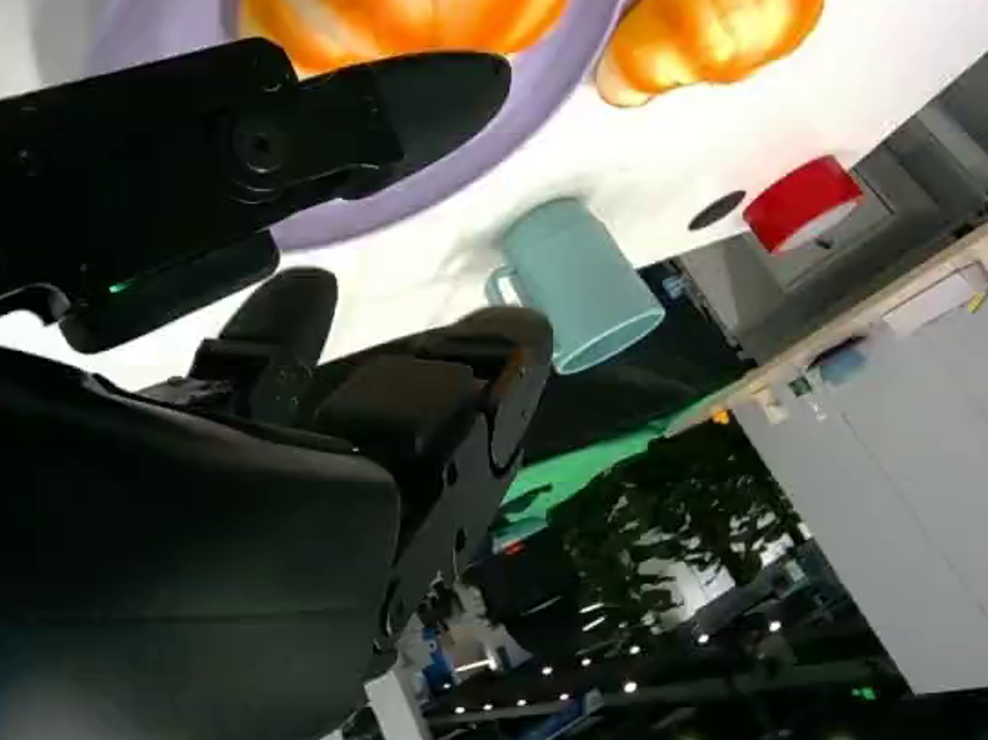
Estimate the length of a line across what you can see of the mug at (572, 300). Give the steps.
True span ≈ 11.0 cm
Edge pixels: (516, 222), (612, 355)
Span in the image = √((612 - 516)² + (355 - 222)²) = 164 px
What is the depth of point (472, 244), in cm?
45.7
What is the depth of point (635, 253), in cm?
64.2
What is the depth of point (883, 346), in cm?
194.2
